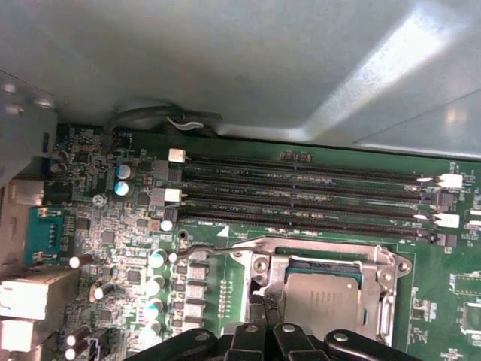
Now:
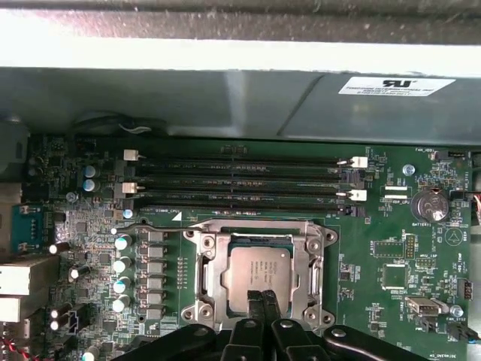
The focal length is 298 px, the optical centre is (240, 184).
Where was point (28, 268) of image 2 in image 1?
[45, 285]
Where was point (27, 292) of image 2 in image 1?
[43, 316]
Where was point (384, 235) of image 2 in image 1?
[467, 268]
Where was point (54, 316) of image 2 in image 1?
[71, 343]
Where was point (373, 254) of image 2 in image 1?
[452, 290]
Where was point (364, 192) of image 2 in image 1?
[457, 217]
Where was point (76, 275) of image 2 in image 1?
[100, 296]
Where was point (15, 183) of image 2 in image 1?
[35, 181]
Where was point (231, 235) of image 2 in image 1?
[289, 258]
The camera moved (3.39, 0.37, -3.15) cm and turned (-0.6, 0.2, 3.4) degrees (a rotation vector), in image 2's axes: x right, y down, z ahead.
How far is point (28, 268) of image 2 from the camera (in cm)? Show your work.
Same point in image 1: (45, 285)
Lens distortion: small
With the camera's turn undone = (45, 285) rotated by (0.6, -0.2, -3.4) degrees = (50, 293)
Disparity in y = 293 - 268 = 25 px
Pixels from centre = 293 - 184 = 109 px
Depth = (focal length * move down - pixels from centre * move ahead) / disparity = (298 * 0.37 - 109 * (-3.15)) / 25 = (110.26 - (-343.35)) / 25 = 453.61 / 25 = 18.1 cm
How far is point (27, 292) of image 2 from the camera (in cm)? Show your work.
Same point in image 1: (43, 316)
Lens distortion: small
With the camera's turn undone = (43, 316) rotated by (0.6, -0.2, -3.4) degrees = (51, 324)
Disparity in y = 324 - 292 = 32 px
Pixels from centre = 324 - 184 = 140 px
Depth = (focal length * move down - pixels from centre * move ahead) / disparity = (298 * 0.37 - 140 * (-3.15)) / 32 = (110.26 - (-441)) / 32 = 551.26 / 32 = 17.2 cm
